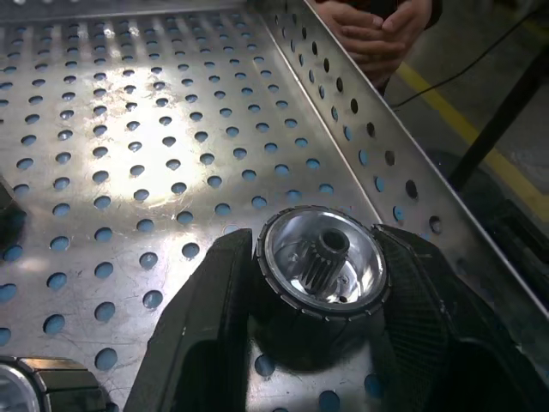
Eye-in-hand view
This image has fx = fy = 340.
the surface at (33,79) to the metal roller seen at (322,263) dist: 20.2 cm
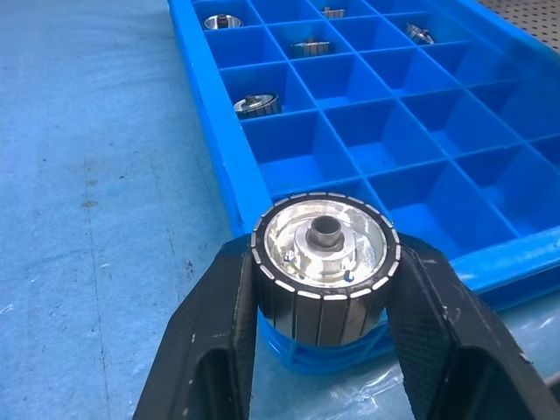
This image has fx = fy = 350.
the surface at (500,73) to the roller seen at (324,254) dist: 25.9 cm
